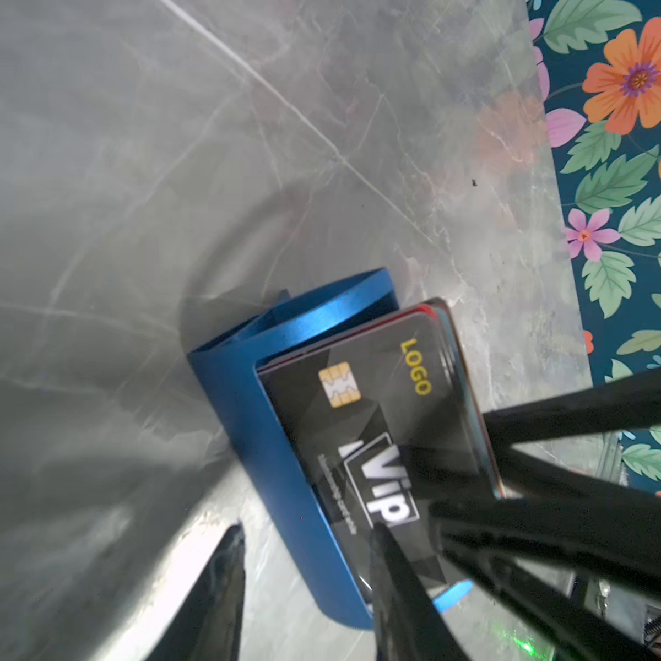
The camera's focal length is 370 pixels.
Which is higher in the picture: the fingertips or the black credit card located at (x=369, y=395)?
In the picture, the black credit card located at (x=369, y=395) appears higher than the fingertips.

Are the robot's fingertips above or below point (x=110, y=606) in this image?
The robot's fingertips appear above point (x=110, y=606) in the image.

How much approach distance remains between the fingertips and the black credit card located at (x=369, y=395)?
About 0.013 meters along the axis.

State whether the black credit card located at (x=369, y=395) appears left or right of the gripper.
Hmm, right.

